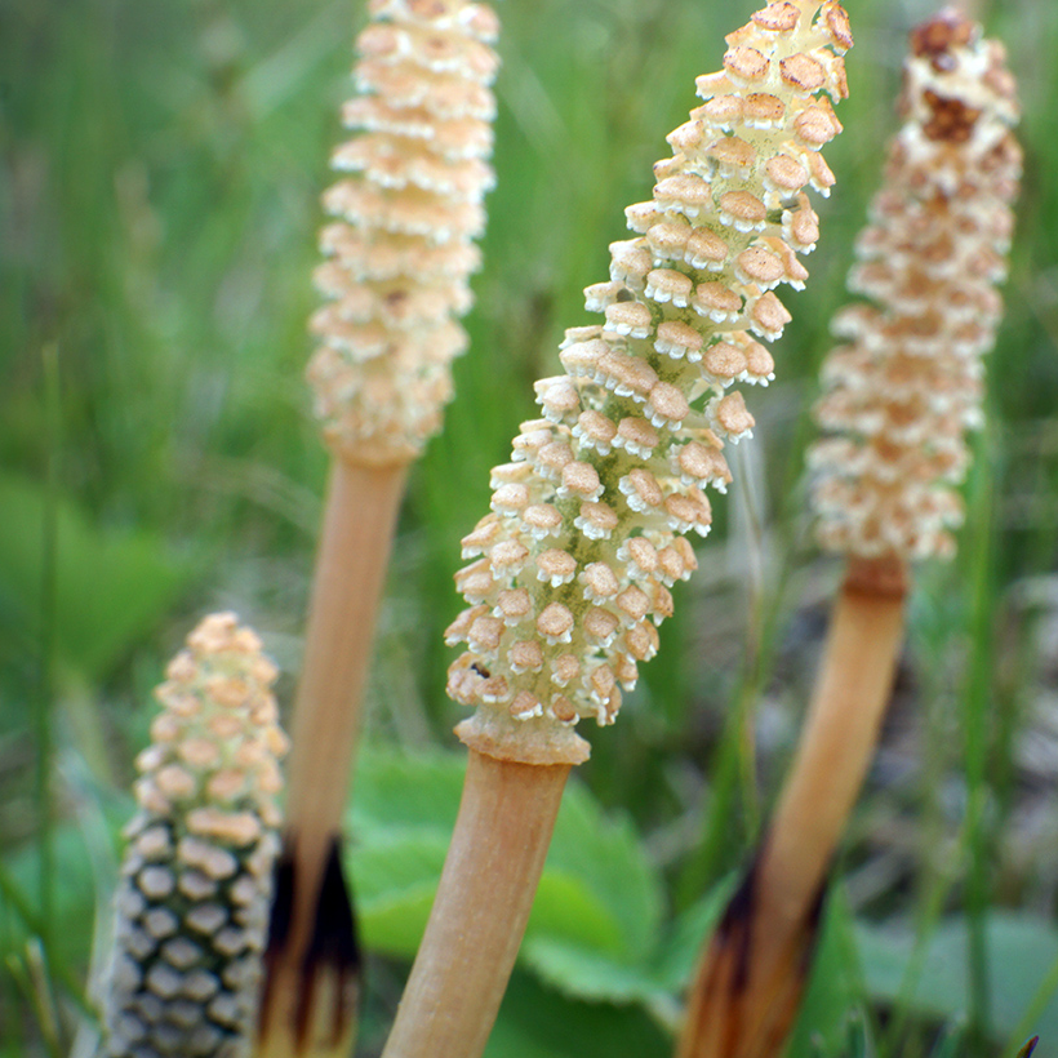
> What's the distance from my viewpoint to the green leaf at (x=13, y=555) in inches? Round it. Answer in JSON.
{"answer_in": 6}
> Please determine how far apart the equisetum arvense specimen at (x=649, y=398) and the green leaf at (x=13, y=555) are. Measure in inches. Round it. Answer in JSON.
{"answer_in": 4}
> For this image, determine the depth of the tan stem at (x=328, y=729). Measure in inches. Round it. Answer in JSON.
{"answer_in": 4}
